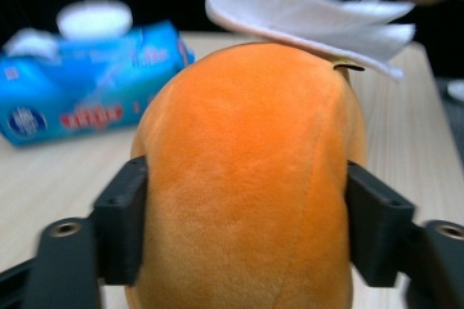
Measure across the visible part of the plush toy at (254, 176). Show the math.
Actual size ≈ 5.8 cm
Edge pixels: (149, 173), (345, 180)
Size in the image = sqrt((345 - 149)^2 + (180 - 173)^2) = 196 px
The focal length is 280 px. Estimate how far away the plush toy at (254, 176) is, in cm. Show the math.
Depth = focal length * actual size / size in the image = 280 * 5.8 / 196 = 8.3 cm
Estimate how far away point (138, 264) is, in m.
0.076
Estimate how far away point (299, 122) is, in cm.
7.8
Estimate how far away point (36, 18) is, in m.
1.309
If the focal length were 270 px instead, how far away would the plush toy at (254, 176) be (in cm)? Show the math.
Depth = focal length * actual size / size in the image = 270 * 5.8 / 196 = 8.0 cm
